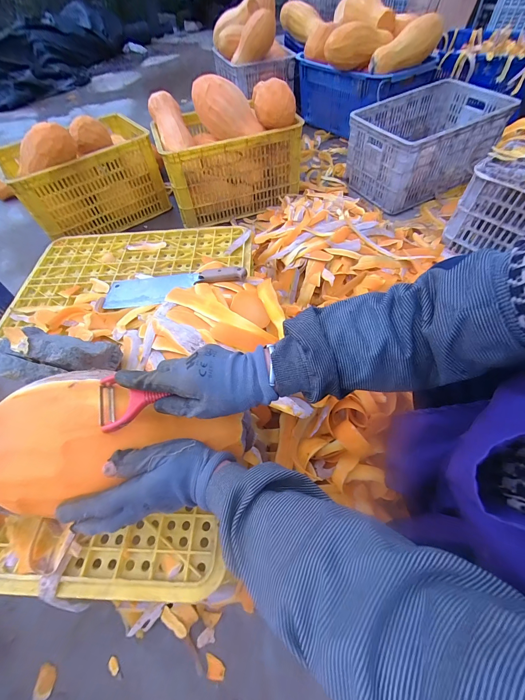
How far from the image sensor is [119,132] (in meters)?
1.416

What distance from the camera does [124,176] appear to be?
1183 millimetres

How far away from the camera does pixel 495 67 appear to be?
1.685 meters

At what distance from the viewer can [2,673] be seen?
50.8 cm

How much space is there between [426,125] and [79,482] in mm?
2023

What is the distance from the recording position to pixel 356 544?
0.665 feet

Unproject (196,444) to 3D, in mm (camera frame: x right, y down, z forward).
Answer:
(-71, 101, 306)

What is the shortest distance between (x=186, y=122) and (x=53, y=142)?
1.748 ft

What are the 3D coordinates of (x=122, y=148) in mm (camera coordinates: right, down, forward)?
(-548, -787, 1123)

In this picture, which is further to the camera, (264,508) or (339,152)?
(339,152)

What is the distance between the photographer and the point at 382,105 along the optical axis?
1.310 m

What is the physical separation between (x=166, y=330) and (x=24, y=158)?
43.89 inches

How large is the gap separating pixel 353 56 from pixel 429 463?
214.5 centimetres

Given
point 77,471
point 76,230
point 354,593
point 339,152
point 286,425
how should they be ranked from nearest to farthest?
point 354,593 → point 77,471 → point 286,425 → point 76,230 → point 339,152

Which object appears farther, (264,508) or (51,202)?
(51,202)

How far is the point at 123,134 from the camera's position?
1431 millimetres

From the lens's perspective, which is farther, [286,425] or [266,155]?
[266,155]

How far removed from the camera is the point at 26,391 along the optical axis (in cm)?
30.8

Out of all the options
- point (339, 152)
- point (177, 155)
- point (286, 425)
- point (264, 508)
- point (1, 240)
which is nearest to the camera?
point (264, 508)

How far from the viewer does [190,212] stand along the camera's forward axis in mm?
1170

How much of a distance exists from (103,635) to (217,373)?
60.7cm

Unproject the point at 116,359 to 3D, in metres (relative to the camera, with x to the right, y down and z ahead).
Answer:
(-0.239, 0.016, 0.471)

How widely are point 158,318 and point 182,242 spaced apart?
0.302 m
